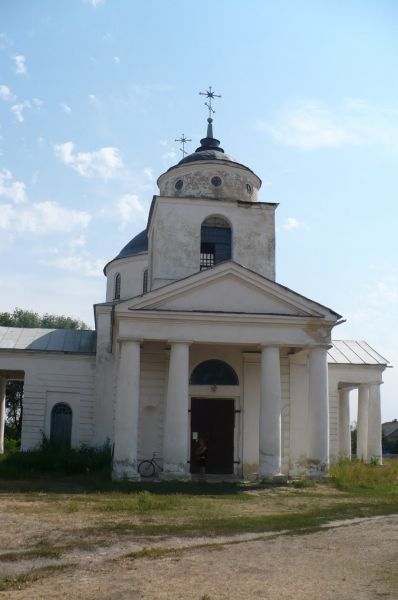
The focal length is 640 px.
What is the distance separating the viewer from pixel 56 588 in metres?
6.43

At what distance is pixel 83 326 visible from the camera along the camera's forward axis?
5281 cm

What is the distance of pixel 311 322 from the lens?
60.0 feet

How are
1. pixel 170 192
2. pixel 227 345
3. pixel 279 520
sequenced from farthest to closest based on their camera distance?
pixel 170 192, pixel 227 345, pixel 279 520

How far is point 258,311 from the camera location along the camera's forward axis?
60.3ft

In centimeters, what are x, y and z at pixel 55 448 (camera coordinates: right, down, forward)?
(-483, 500, 2142)

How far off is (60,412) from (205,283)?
9194mm

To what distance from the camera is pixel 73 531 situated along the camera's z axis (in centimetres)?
966

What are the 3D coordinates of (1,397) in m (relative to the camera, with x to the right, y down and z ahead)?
(-8.70, 4.30, 28.05)

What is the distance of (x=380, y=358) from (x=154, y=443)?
11.2 metres

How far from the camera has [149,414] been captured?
20000mm

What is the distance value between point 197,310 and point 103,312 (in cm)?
812

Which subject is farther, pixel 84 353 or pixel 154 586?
pixel 84 353

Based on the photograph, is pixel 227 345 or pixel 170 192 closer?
pixel 227 345

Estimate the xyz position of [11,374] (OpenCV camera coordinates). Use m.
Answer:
(-8.18, 3.25, 27.78)

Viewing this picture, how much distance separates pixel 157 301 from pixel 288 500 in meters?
6.68

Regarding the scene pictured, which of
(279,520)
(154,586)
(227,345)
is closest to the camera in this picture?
(154,586)

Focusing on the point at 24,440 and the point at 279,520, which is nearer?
the point at 279,520

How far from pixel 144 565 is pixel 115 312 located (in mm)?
10714

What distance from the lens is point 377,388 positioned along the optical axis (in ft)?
83.6

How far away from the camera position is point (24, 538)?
909 centimetres

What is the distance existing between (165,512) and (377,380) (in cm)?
1580

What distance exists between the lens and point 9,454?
826 inches
